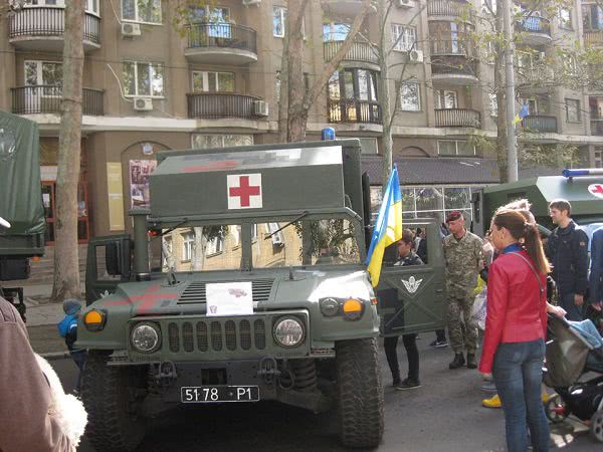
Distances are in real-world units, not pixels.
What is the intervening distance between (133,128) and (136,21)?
13.4 ft

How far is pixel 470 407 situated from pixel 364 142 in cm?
2500

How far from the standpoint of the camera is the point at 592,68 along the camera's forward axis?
24203mm

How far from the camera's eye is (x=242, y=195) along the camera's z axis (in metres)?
6.14

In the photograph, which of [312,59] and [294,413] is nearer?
[294,413]

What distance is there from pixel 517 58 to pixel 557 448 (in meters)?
22.1

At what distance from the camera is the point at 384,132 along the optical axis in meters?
21.8

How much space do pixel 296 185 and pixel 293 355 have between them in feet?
6.06

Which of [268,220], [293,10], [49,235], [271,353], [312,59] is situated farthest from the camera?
[312,59]

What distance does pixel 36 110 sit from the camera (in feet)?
75.6

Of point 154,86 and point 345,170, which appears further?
point 154,86

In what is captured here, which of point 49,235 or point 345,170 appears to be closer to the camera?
point 345,170

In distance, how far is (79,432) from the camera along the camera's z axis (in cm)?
210

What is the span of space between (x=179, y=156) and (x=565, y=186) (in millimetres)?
6183

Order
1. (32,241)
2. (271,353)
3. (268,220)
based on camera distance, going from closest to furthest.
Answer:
(271,353)
(268,220)
(32,241)

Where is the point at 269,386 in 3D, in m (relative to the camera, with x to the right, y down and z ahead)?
(-0.22, 1.13, 4.78)

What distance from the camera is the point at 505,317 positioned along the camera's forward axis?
4148 millimetres

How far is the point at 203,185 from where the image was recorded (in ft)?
20.4

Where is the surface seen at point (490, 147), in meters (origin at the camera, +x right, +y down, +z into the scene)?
(6.87, -2.86, 24.53)

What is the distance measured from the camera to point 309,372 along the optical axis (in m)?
5.09

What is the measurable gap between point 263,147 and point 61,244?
10.1 metres

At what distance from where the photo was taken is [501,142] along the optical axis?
2319cm

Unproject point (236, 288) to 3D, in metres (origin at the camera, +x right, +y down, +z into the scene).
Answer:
(-0.48, 0.46, 5.00)
